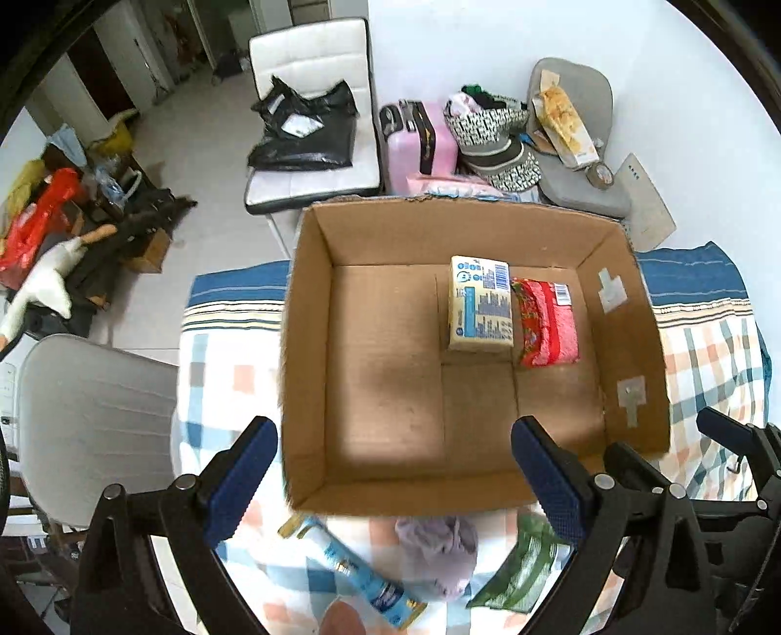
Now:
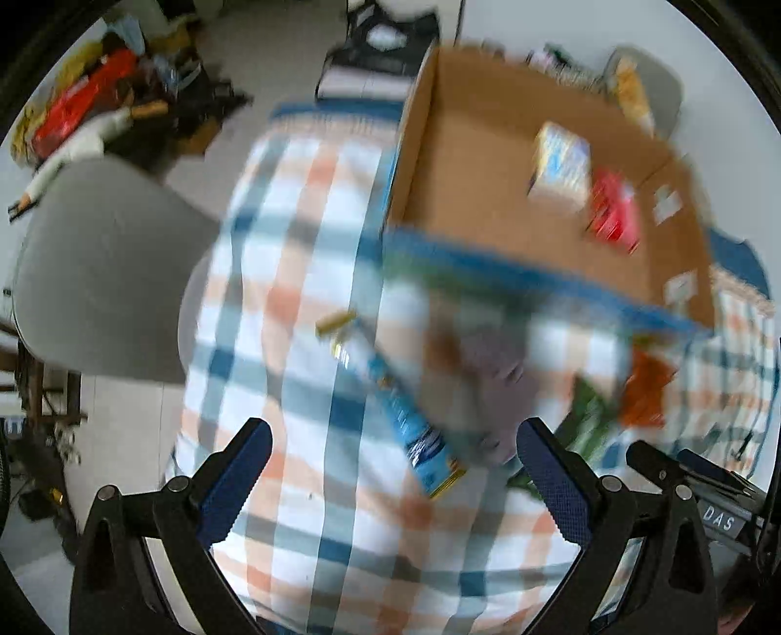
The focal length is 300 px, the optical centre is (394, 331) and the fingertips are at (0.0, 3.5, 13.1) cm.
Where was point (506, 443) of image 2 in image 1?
[456, 585]
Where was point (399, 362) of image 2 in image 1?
[350, 542]
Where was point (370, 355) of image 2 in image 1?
[326, 545]
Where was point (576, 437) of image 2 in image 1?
[521, 568]
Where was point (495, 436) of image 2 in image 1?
[444, 582]
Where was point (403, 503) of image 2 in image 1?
[383, 630]
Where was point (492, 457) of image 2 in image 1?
[445, 596]
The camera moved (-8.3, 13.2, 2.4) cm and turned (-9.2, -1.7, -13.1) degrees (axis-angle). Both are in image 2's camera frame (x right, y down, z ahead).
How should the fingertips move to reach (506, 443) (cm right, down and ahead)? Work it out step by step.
Same point in image 1: (456, 585)
Lens distortion: too large to triangulate
Estimated depth ≈ 23.3 cm
Right of the camera ≈ 9.7 cm
Down from the camera ≈ 9.7 cm
Offset = (right, down, depth) - fingertips = (9.7, 9.7, 23.3) - (0.0, 3.5, 13.1) = (9.7, 6.2, 10.2) cm
Between the fingers? no
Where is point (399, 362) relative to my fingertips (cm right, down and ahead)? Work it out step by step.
Same point in image 1: (350, 542)
Lens distortion: too large to triangulate
Estimated depth ≈ 25.3 cm
Right of the camera = (x - centre x) · depth / focal length = (399 - 394) · 25.3 / 300 = 0.4 cm
Down from the camera = (y - centre y) · depth / focal length = (362 - 331) · 25.3 / 300 = 2.6 cm
Offset = (right, down, depth) - fingertips = (0.4, 2.6, 25.3) - (0.0, 3.5, 13.1) = (0.4, -0.9, 12.2) cm
Between the fingers? no
